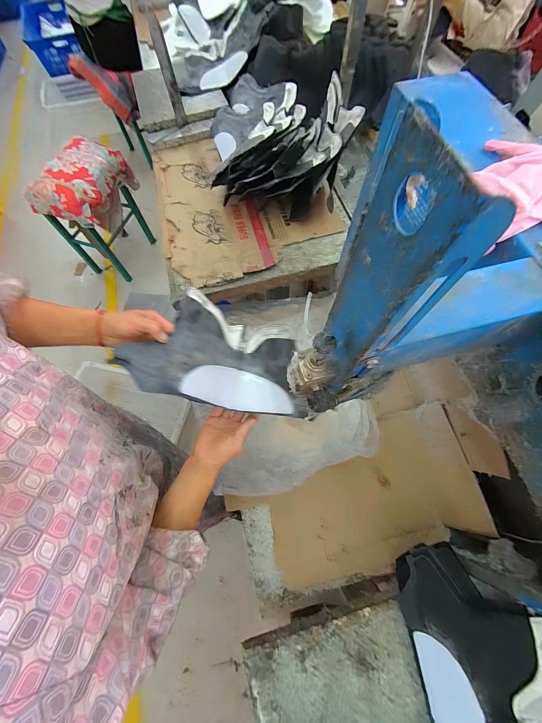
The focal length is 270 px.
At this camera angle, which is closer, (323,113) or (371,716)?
(371,716)

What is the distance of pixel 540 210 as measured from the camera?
0.843ft

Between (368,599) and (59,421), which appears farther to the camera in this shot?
(368,599)

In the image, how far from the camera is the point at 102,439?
28.8 centimetres

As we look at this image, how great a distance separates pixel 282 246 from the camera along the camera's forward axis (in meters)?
0.709

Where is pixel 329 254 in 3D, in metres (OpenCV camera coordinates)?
(0.152, -0.278, 0.696)

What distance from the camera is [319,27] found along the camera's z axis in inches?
42.56

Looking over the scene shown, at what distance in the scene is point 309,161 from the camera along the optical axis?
0.687m

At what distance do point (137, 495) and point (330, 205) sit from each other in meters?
0.729

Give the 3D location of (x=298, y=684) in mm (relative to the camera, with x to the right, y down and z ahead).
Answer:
(42, 506, 419)

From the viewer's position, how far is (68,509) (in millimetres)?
202

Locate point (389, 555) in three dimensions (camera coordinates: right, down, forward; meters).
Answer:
(0.235, 0.385, 0.531)

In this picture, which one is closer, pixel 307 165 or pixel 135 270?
pixel 307 165

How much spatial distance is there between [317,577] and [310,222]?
0.830 metres

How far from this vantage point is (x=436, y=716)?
38.1 centimetres

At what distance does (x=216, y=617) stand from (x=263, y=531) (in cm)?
74.9

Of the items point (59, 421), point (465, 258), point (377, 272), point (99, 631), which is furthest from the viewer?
point (59, 421)

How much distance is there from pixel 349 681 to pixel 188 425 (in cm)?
105.4

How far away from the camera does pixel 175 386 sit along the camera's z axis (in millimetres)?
383

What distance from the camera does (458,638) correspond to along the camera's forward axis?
1.330 ft

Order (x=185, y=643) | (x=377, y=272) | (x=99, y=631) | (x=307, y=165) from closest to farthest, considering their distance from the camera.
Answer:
(x=377, y=272) → (x=99, y=631) → (x=307, y=165) → (x=185, y=643)

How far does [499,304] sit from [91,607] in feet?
1.324

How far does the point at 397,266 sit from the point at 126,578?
0.323 m
